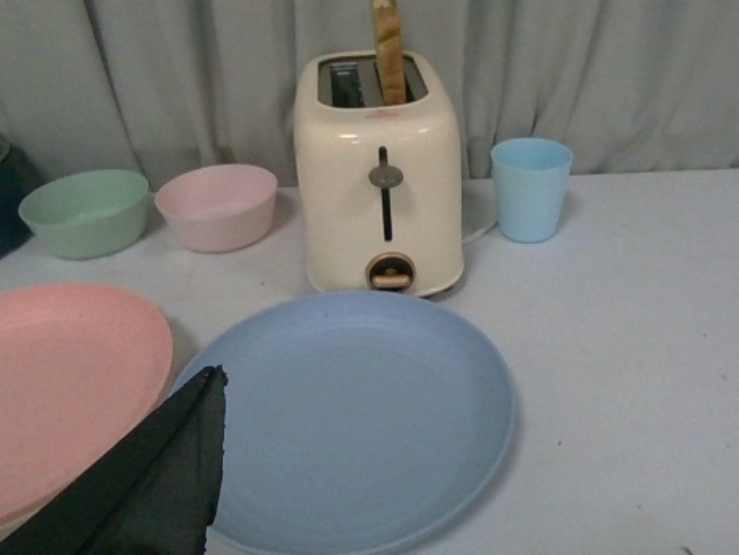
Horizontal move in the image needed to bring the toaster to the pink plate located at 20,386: left.
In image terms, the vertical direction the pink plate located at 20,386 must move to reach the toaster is up.
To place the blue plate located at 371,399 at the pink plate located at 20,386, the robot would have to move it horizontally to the left in the image.
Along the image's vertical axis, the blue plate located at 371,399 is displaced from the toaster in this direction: down.
